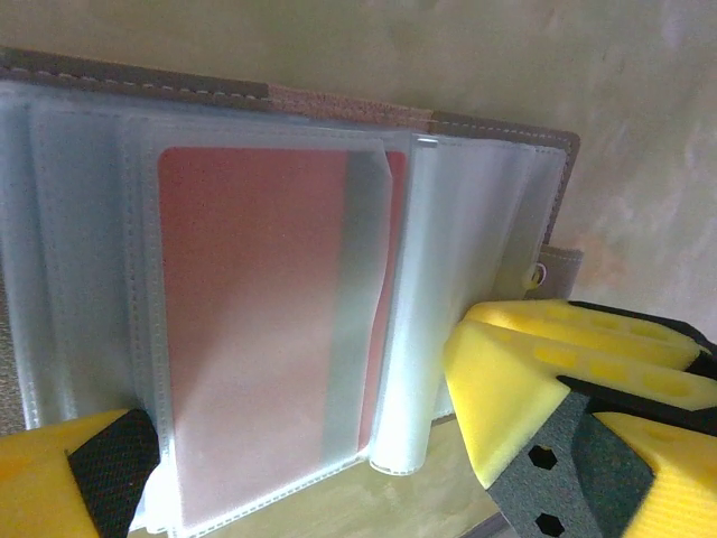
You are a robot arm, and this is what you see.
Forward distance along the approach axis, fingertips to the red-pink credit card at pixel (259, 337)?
0.009m
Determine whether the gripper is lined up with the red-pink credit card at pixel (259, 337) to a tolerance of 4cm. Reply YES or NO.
YES
